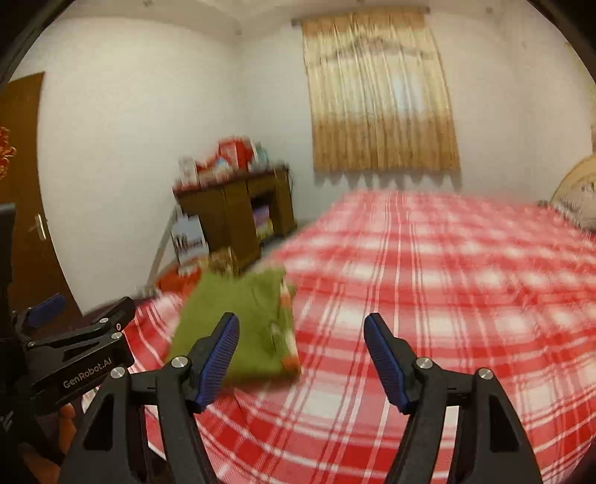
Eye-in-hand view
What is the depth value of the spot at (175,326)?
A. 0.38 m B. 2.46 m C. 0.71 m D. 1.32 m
A
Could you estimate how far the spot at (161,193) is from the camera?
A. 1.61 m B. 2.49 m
A
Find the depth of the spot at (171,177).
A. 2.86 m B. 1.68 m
B
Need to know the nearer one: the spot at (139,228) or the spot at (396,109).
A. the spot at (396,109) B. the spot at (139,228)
B
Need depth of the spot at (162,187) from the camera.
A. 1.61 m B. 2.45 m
A
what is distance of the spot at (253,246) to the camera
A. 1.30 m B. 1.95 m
B
